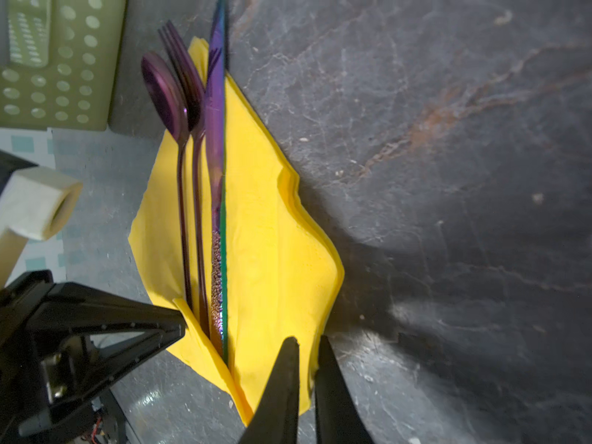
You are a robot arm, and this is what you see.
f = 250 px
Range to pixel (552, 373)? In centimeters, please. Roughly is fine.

7

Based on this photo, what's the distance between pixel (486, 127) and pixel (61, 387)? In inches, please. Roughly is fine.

9

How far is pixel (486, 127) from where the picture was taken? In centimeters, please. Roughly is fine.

7

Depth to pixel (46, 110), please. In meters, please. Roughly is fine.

0.24

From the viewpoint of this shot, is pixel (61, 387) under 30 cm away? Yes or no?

Yes

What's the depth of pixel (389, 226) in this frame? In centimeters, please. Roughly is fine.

9

